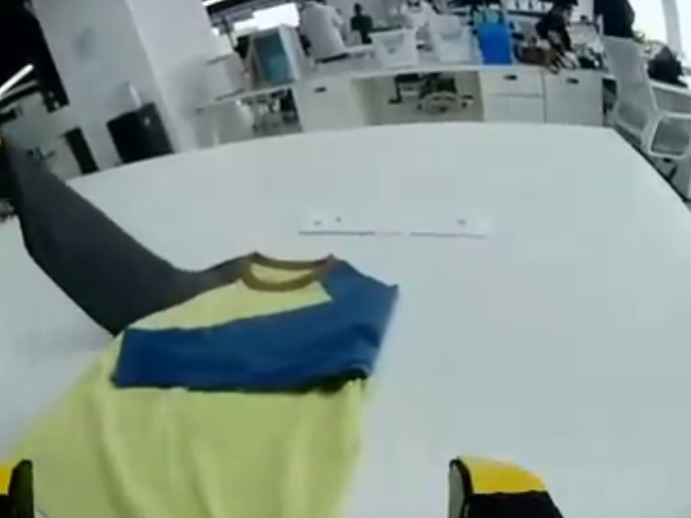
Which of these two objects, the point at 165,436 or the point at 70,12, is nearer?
the point at 165,436

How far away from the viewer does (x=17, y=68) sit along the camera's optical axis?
3.753m

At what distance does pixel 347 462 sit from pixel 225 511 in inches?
4.10

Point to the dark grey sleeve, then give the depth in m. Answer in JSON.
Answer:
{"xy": [70, 244], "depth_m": 0.393}

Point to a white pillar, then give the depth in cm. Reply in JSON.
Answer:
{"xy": [135, 30], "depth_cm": 226.2}

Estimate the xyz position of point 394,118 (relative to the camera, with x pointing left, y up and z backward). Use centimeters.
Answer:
(-59.2, 152.0, -416.1)

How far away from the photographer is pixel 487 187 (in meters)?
0.669

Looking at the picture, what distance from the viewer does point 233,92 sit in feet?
8.311

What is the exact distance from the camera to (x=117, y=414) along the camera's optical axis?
13.63 inches

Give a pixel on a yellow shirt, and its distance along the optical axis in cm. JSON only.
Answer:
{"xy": [210, 459], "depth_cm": 29.9}

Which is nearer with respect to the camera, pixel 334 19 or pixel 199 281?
pixel 199 281

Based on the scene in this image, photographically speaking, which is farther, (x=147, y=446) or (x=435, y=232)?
(x=435, y=232)

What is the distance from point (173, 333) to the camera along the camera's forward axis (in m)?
0.449

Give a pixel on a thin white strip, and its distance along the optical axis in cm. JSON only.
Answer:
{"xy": [397, 227], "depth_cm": 59.8}

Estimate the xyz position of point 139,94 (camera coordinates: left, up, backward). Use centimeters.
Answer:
(147.9, 130.7, -254.7)

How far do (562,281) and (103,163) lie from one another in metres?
3.586

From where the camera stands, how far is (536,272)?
460 mm

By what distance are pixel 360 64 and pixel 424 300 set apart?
2522 mm

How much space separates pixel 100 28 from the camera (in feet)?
7.409

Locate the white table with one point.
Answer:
(585,348)

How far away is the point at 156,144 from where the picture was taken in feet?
8.494

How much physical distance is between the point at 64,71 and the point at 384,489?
3726 mm

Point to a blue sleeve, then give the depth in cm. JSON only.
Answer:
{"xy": [255, 348], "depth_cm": 41.5}
